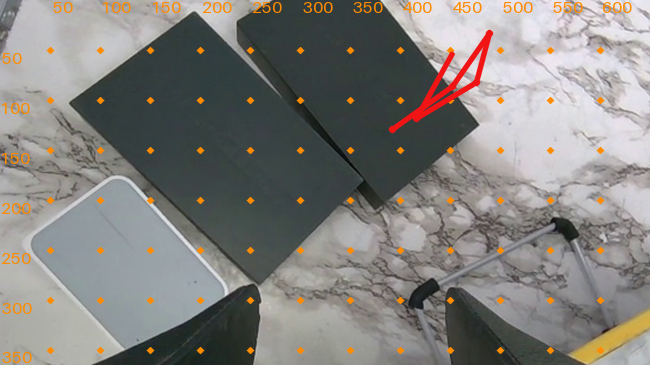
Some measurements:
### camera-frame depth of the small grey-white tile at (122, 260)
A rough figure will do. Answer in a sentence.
Along the camera's viewing axis, the small grey-white tile at (122, 260) is 271 millimeters out.

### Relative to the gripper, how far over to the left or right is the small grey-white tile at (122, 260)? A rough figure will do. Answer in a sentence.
The side offset from the fingertips to the small grey-white tile at (122, 260) works out to 141 millimeters left.

